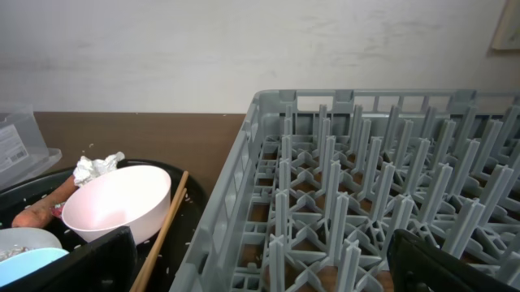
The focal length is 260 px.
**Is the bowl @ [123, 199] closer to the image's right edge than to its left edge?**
no

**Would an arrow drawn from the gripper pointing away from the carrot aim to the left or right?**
right

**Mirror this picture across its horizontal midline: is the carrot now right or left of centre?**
left

